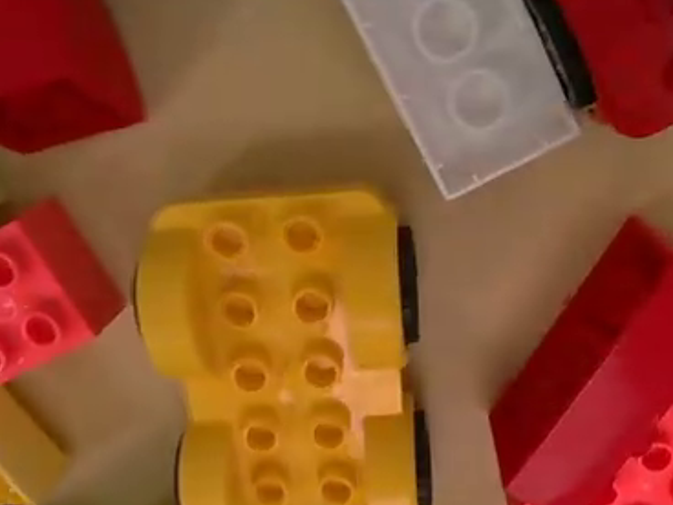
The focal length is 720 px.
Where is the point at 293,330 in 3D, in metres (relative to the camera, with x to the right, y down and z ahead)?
(-0.010, 0.018, 0.163)

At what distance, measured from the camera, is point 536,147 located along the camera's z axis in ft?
0.502

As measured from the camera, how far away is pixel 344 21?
0.161m

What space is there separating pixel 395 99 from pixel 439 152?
0.050ft

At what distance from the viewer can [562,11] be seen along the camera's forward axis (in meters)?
0.138

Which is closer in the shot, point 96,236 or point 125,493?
point 96,236

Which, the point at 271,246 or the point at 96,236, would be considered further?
the point at 96,236

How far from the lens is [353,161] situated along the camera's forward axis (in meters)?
0.172

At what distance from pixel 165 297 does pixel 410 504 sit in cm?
7.4

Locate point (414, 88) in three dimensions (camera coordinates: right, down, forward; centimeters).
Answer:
(1.7, -3.5, 15.4)

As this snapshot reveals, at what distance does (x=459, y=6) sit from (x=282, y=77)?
0.144ft

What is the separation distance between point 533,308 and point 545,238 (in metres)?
0.018

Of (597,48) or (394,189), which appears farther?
(394,189)

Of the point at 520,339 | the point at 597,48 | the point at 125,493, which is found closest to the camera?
the point at 597,48

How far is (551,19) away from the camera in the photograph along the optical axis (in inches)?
5.51

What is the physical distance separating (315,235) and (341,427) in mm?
47

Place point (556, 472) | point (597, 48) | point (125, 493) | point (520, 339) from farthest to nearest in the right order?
point (125, 493)
point (520, 339)
point (556, 472)
point (597, 48)

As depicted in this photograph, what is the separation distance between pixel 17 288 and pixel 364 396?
84 mm

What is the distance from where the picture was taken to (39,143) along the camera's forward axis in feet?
0.567

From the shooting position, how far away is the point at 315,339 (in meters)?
0.163

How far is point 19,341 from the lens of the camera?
172mm

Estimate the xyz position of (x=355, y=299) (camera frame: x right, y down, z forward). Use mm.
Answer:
(4, 10, 149)

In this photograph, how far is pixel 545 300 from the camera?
0.177 meters
